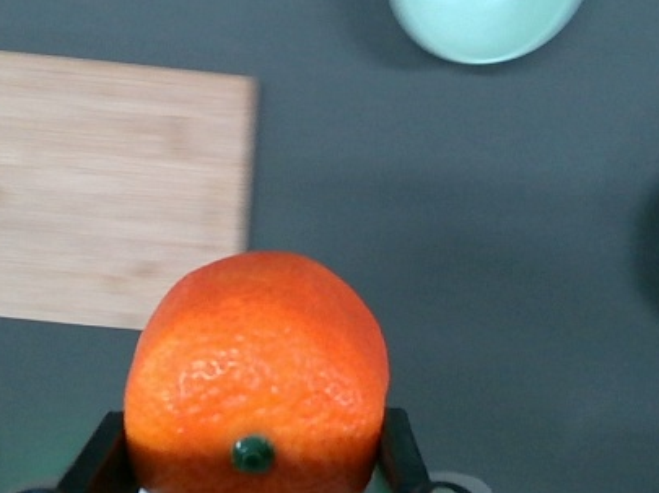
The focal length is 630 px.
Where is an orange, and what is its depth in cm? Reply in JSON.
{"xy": [256, 388], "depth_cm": 13.2}
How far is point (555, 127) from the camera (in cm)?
52.4
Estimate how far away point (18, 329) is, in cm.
59.2
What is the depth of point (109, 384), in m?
0.615
